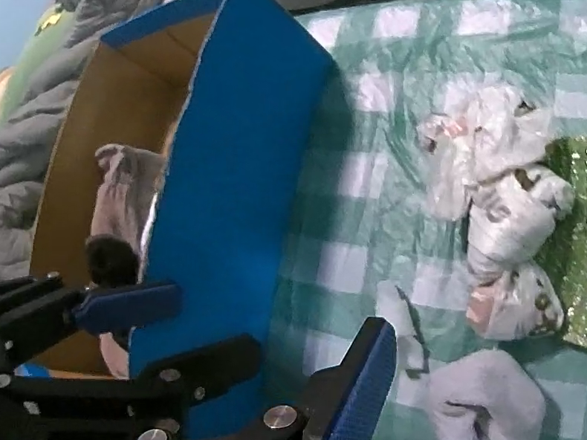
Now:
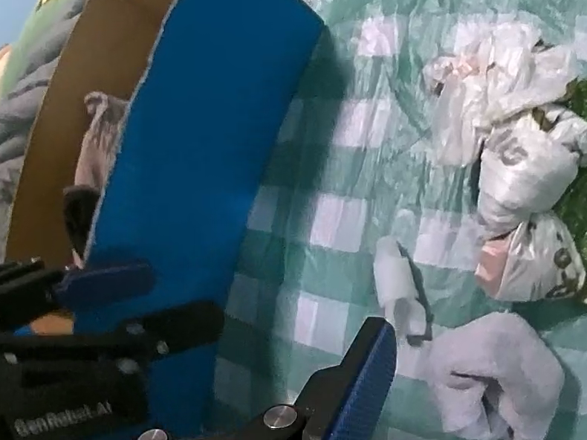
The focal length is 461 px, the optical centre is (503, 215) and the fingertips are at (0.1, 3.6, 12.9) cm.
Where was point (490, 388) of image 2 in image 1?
[481, 415]
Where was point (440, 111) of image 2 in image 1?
[433, 168]
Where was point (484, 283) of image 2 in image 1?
[474, 324]
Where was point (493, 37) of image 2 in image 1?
[479, 100]
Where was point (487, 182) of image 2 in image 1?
[475, 236]
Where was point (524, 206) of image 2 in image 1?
[507, 258]
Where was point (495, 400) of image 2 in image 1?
[485, 426]
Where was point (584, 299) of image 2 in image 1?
[563, 336]
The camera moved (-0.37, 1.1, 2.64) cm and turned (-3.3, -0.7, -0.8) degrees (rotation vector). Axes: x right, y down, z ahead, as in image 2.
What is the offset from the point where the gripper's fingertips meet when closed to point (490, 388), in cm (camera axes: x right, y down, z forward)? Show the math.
In image 1: (481, 415)
Lens distortion: too large to triangulate
Depth ≈ 17.3 cm
Right of the camera ≈ -0.5 cm
Down from the camera ≈ 6.8 cm
From the fingertips = (right, down, depth) - fingertips = (-0.5, 6.8, 17.3) - (0.1, 3.6, 12.9) = (-0.6, 3.2, 4.4) cm
Would closing now pinch that exact spot? no
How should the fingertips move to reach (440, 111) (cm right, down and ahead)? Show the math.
In image 1: (433, 168)
Lens distortion: too large to triangulate
Depth ≈ 21.6 cm
Right of the camera = (x - centre x) × depth / focal length = (440 - 503) × 21.6 / 461 = -3.0 cm
Down from the camera = (y - centre y) × depth / focal length = (111 - 215) × 21.6 / 461 = -4.9 cm
From the fingertips = (right, down, depth) - fingertips = (-3.0, -4.9, 21.6) - (0.1, 3.6, 12.9) = (-3.1, -8.5, 8.7) cm
Would closing now pinch that exact spot? no
